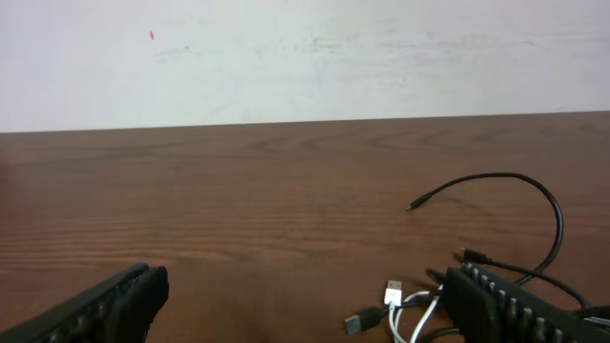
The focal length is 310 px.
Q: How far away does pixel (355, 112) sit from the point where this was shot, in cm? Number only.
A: 60.1
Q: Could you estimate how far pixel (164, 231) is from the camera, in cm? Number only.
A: 35.2
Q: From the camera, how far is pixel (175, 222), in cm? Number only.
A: 36.5
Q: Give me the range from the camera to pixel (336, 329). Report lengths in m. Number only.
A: 0.252
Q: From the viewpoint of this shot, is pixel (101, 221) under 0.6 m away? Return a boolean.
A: True
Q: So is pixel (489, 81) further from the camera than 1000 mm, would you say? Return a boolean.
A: False
